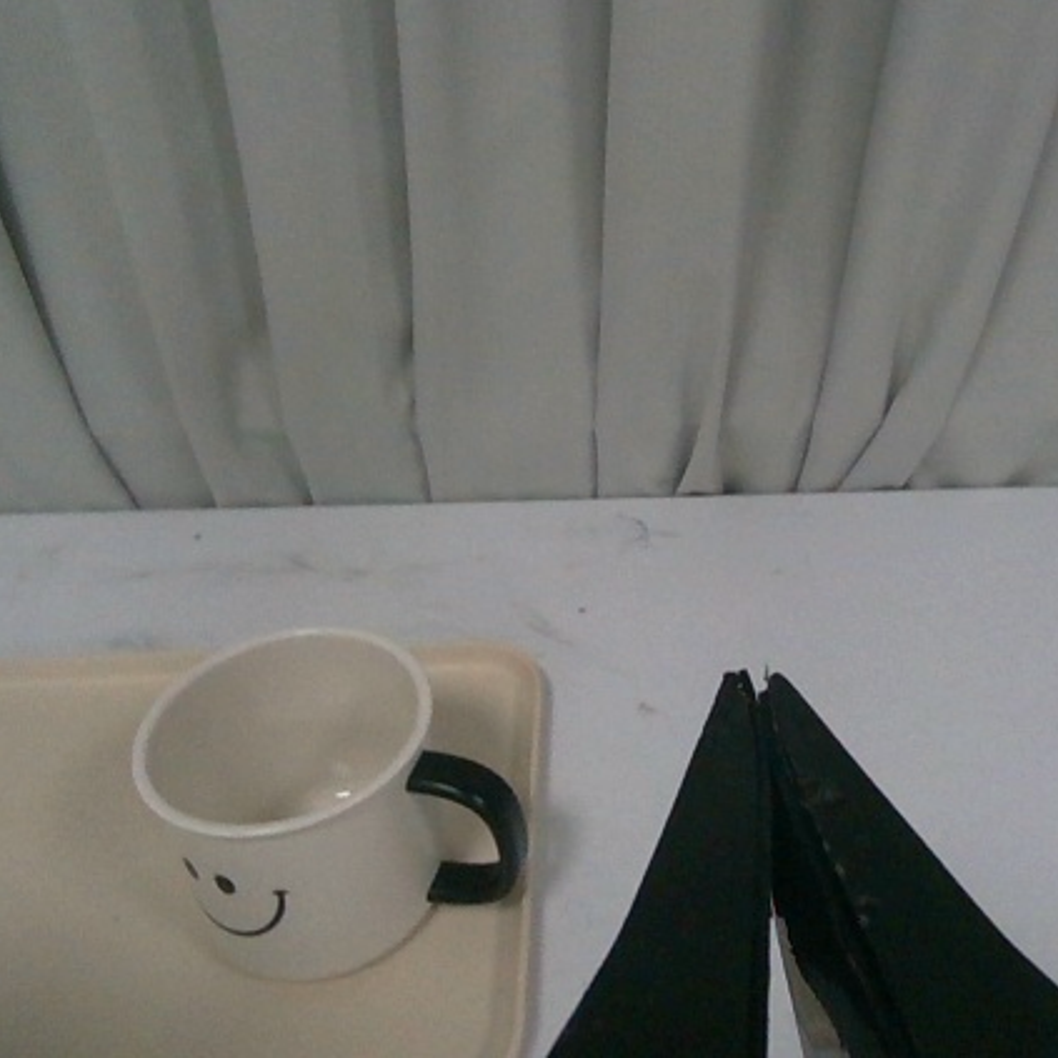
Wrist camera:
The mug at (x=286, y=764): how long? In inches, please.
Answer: Approximately 4.6 inches
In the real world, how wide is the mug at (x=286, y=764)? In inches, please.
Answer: Approximately 3.2 inches
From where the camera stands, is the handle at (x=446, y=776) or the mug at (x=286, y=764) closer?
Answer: The handle
